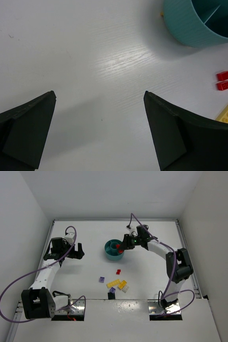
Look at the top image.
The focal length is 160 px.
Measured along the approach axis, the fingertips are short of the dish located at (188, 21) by 0.139 meters.
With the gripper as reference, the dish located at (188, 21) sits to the right.
